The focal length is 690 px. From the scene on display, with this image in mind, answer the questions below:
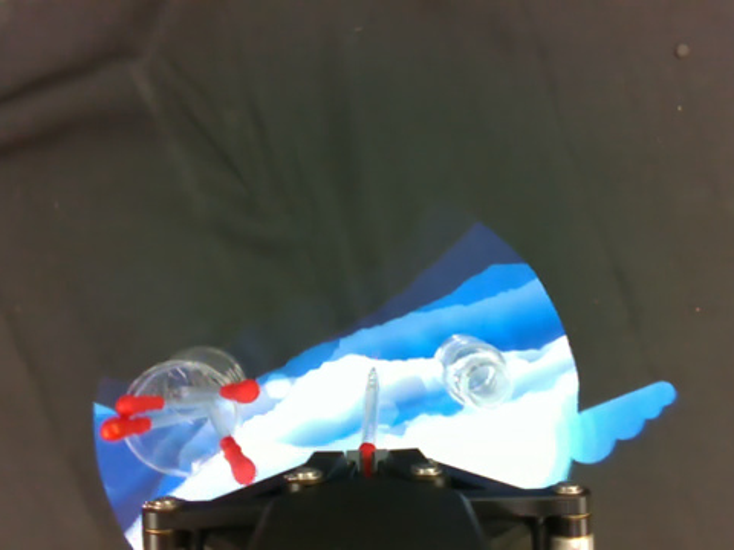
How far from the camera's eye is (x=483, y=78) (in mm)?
518

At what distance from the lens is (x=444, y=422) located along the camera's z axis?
53.2 cm

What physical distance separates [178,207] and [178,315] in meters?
0.080

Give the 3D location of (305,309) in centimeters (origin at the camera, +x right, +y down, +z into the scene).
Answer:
(-4.7, 2.6, 51.9)

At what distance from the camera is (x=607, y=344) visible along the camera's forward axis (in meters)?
0.539

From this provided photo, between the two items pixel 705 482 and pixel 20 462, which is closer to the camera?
pixel 20 462

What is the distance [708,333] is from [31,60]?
1.788ft

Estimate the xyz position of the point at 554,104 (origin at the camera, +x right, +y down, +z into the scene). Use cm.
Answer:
(14.1, -12.9, 52.4)

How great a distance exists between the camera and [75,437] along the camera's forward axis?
51.1 centimetres

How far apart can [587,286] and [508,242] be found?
0.236 feet

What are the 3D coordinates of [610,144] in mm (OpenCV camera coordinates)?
(186, -100, 529)

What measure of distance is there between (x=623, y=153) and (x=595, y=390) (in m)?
0.185

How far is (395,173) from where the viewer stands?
20.36 inches

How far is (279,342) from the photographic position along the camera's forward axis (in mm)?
519

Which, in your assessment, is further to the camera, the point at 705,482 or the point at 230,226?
the point at 705,482

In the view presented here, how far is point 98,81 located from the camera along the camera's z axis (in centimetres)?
48.7

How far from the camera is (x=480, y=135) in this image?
52.1 cm

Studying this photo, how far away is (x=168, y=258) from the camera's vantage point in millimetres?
508

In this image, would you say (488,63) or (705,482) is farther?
(705,482)

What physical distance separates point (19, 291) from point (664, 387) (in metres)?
0.494

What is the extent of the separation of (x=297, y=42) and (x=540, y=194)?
8.41 inches
